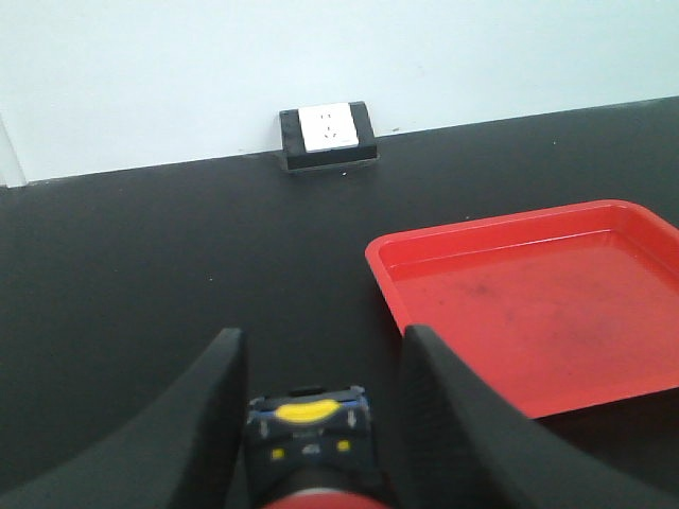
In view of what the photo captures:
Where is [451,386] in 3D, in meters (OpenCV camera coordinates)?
(0.021, 0.026, 0.090)

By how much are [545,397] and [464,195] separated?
13.83 inches

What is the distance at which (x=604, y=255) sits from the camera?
1.910 ft

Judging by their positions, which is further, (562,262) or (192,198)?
(192,198)

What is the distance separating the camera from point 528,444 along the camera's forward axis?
0.240ft

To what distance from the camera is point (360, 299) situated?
546mm

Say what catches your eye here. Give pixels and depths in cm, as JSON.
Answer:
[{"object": "red-capped switch", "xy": [310, 431], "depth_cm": 11.2}]

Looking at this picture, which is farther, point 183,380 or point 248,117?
point 248,117

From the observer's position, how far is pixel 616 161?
78.0 cm

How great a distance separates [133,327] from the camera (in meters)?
0.538

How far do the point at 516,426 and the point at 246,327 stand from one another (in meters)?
0.463

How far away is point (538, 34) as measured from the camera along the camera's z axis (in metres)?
0.884

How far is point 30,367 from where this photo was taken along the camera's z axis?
1.635 feet

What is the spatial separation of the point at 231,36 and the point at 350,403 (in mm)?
775

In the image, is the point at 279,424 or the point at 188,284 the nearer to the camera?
the point at 279,424

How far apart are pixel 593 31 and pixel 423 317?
67.4cm

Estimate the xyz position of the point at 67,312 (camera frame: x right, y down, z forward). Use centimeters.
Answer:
(-28.0, 8.7, 56.6)

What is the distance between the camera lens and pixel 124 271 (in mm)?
623
